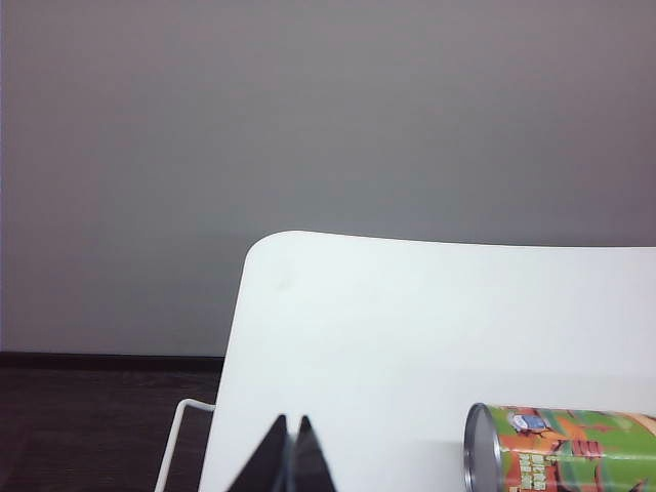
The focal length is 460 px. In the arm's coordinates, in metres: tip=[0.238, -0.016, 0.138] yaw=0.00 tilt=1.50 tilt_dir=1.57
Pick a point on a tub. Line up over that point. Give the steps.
Tub: at (558, 448)
Spot straight below the gripper: below the image
Gap right in the image ≈ 0.123 m
Gap up in the image ≈ 0.090 m
Image right, in the arm's axes = (cos(yaw), sin(yaw)) = (cos(0.00), sin(0.00)) = (1.000, 0.000)
Image up, in the arm's axes = (-sin(yaw), cos(yaw)) = (0.000, 1.000)
Move = gap right × image right + gap up × image up = 0.123 × (1.000, 0.000) + 0.090 × (0.000, 1.000) = (0.123, 0.090) m
New position = tip + move = (0.238, -0.016) + (0.123, 0.090) = (0.361, 0.074) m
Length of the move = √(0.123² + 0.090²) = 0.152 m
Lined up to begin with (within 0.02 m)? 0.152 ≥ 0.02, so no
